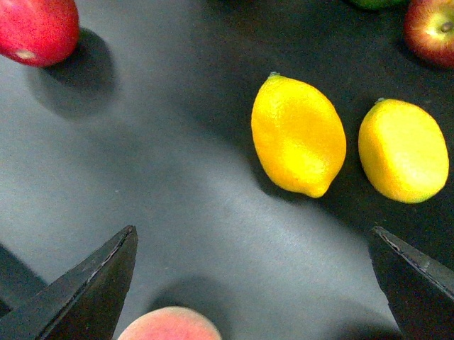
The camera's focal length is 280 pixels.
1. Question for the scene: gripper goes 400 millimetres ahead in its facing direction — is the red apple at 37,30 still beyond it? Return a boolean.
False
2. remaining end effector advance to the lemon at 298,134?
102 millimetres from the fingertips.
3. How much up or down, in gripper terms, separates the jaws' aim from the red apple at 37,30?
Should be 57 millimetres up.
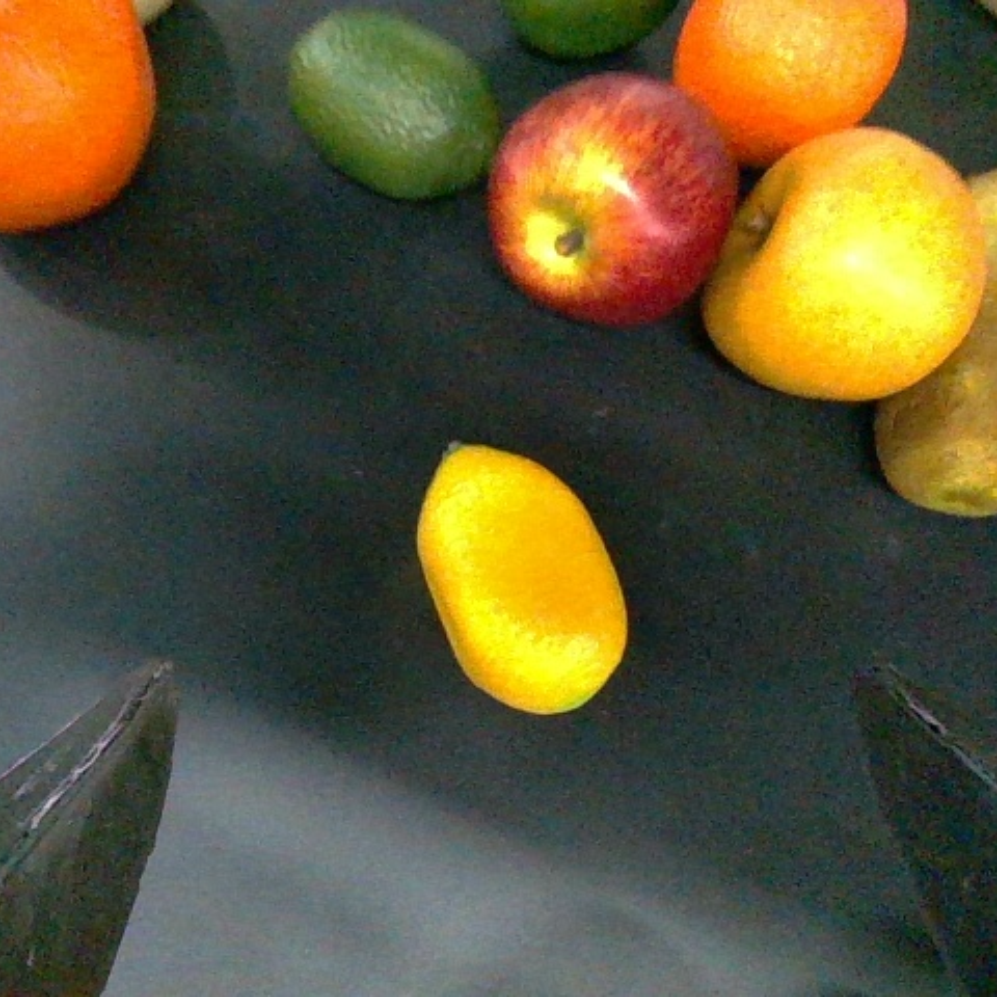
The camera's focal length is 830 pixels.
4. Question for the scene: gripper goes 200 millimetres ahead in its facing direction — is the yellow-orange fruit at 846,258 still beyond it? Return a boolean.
False
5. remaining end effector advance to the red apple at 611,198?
178 millimetres from the fingertips.
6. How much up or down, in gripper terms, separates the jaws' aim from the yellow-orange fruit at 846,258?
Should be 15 millimetres up.
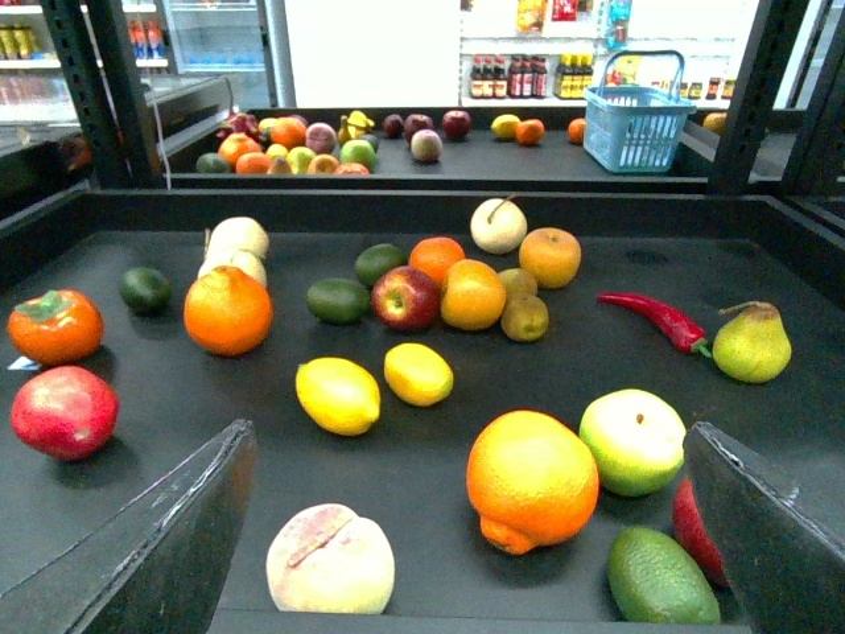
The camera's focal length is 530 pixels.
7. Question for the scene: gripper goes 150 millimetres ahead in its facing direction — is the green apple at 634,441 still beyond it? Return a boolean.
True
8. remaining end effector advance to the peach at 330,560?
127 millimetres from the fingertips.
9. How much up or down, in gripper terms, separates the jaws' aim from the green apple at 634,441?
Should be 220 millimetres down.
